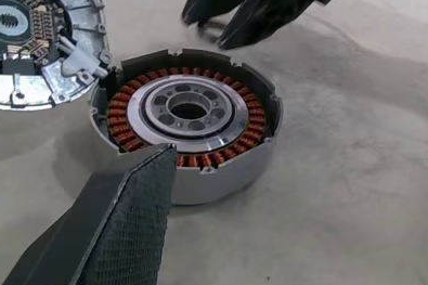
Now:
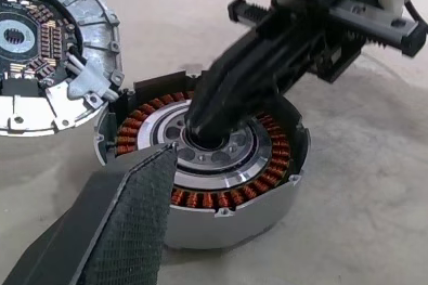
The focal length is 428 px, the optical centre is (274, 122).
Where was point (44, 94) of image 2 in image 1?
[41, 73]
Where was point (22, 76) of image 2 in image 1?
[19, 56]
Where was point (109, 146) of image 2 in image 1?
[102, 119]
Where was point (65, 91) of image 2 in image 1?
[59, 69]
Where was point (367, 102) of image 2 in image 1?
[345, 79]
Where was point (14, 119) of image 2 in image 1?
[15, 95]
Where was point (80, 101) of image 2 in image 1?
[73, 78]
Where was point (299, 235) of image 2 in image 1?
[281, 200]
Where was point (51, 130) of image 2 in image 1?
[49, 104]
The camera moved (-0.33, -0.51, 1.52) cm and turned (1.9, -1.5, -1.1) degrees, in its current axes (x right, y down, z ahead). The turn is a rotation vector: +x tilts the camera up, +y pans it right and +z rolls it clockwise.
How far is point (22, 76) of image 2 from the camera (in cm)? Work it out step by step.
Match in image 1: (19, 56)
Lens distortion: too large to triangulate
Estimated depth ~ 16.1 cm
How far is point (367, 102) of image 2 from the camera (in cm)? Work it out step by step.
Match in image 1: (345, 79)
Lens distortion: small
Without the rotation = (345, 79) rotated by (-1.9, 1.5, 1.1) degrees = (357, 95)
Shift in x = 357 - 367 = -10 px
Pixels from centre = 357 - 274 = 83 px
Depth = (focal length * move right - pixels from centre * move ahead) / shift = (428 * (-0.33) - 83 * 1.52) / (-10) = (-141.24 - 126.16) / (-10) = -267.4 / (-10) = 26.7 cm
